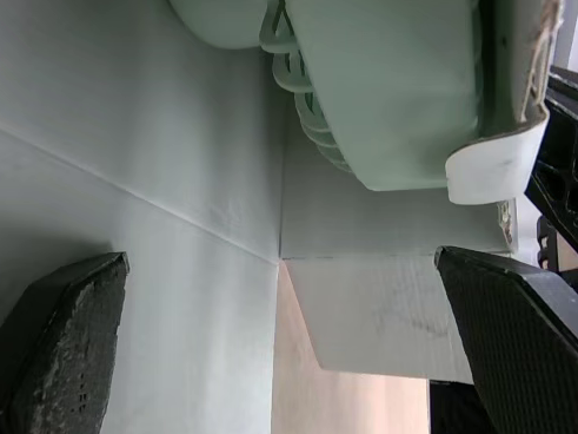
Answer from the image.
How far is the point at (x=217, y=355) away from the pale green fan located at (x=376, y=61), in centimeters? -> 9.7 centimeters
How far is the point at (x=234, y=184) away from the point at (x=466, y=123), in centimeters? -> 8.6 centimeters
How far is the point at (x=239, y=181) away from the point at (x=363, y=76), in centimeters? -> 8.5 centimeters
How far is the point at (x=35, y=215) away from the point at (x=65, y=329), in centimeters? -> 2.7 centimeters
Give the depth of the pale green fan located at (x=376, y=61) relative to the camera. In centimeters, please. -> 7.1 centimeters
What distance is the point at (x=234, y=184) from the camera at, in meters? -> 0.150 meters
